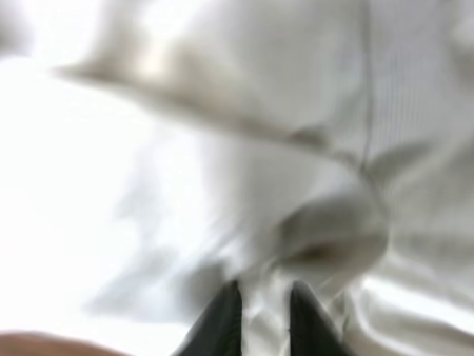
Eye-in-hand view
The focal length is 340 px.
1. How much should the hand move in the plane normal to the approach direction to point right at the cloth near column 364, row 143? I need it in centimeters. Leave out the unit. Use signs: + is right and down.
(2.7, -4.0)
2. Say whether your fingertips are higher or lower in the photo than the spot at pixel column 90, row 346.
higher
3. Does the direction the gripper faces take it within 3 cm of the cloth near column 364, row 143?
no
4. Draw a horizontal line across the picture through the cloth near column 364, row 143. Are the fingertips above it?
no
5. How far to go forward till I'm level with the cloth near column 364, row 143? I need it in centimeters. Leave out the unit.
1.5
